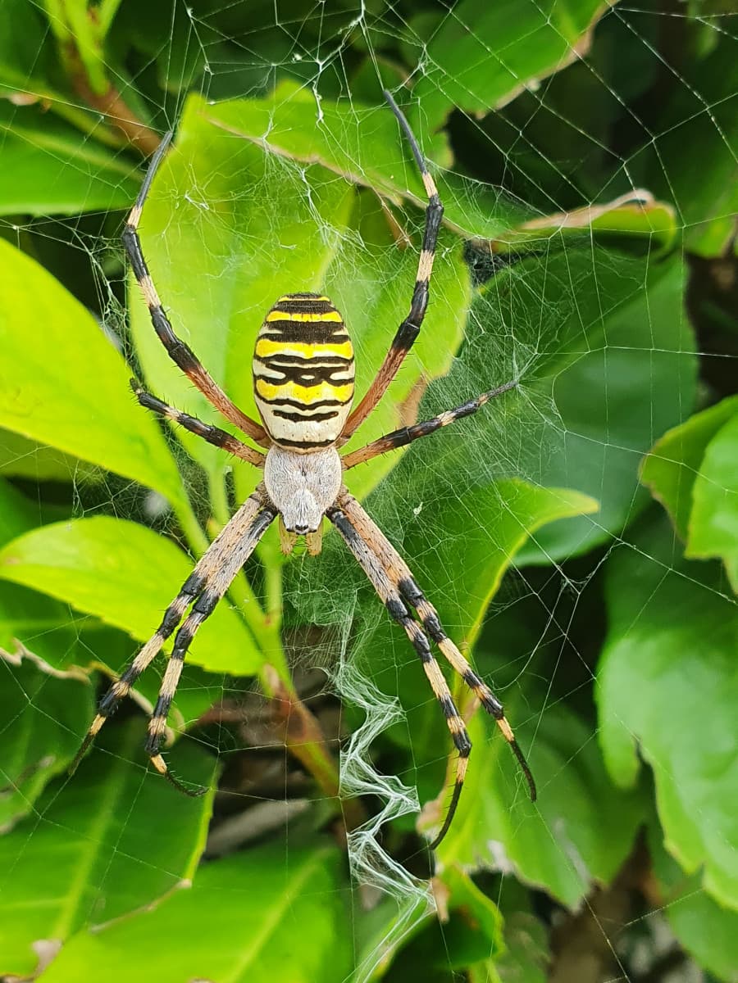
The estimated depth of the green leaf near [272, 259] from the camera is 5.8 cm.
The z-distance from the camera to point [53, 296] is 5.2 cm.
Relative to the camera, point [612, 289] sits at a depth of 5.5 cm.
In this image, the depth of point [553, 681] is roughly 6.0 cm.
The camera sees point [292, 404] at a depth of 5.8 cm.
